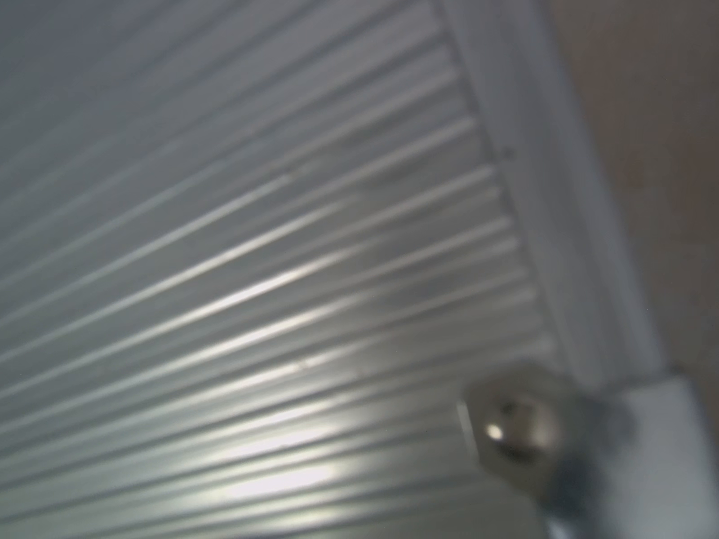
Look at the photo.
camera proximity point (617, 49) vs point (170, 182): point (617, 49)
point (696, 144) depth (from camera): 81 mm
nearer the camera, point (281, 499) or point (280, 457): point (281, 499)
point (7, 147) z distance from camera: 118 mm
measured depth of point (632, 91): 84 mm
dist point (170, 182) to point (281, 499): 103 mm
